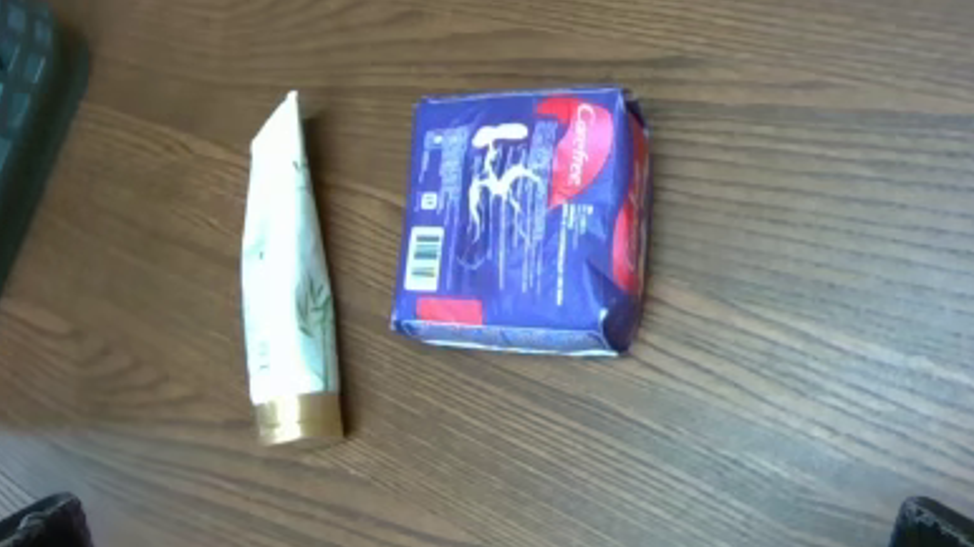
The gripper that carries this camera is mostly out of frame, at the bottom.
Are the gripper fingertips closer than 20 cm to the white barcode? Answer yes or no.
no

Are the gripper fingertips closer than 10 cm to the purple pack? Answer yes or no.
no

